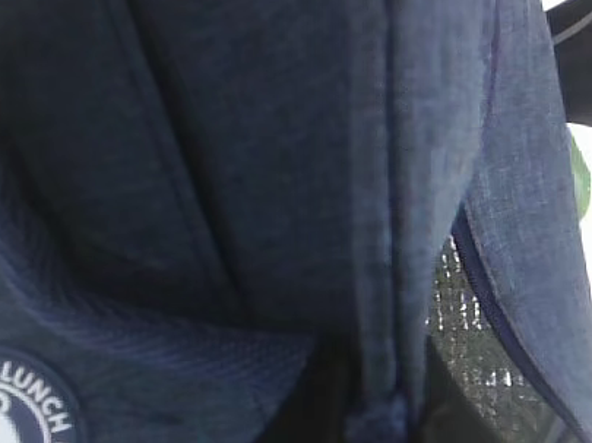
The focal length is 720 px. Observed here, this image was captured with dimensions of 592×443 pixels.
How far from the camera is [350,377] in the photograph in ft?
0.33

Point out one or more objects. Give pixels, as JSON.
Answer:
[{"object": "fabric", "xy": [184, 88]}]

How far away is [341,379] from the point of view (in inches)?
3.92

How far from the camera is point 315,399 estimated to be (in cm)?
9.5

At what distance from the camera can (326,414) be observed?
91 mm

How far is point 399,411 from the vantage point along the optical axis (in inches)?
3.59
